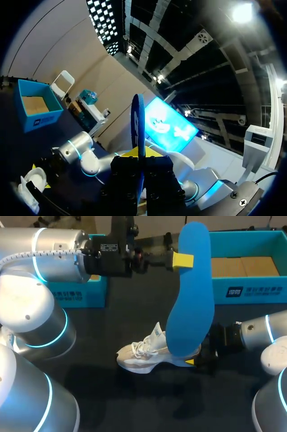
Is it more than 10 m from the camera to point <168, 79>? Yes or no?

No.

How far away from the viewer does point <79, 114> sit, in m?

1.54 m.

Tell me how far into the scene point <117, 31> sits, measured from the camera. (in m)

5.22 m.

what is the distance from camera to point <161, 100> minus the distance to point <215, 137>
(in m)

-4.25 m.

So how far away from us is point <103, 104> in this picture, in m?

2.14 m.

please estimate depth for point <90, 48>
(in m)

1.74 m.

